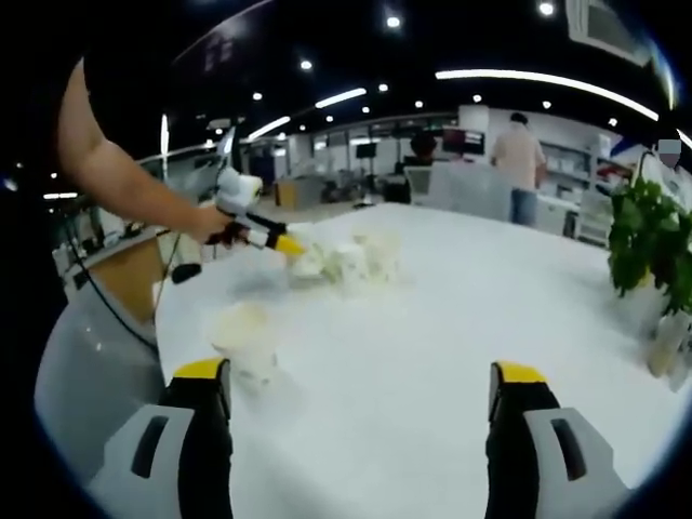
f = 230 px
the spot at pixel (x=493, y=248) distance from lens (metres)	0.607
the spot at pixel (x=387, y=152) observed depth (metres)	5.328
which farther the spot at pixel (x=306, y=441) or the spot at pixel (x=431, y=185)	spot at pixel (x=431, y=185)
viewer distance to the spot at pixel (x=224, y=227) (metres)	0.347
range to the spot at pixel (x=513, y=235) (metres)	0.726
range to the spot at pixel (x=427, y=412) (metres)	0.194
3D dist the spot at pixel (x=513, y=235) to the spot at pixel (x=427, y=412) (metres)	0.789
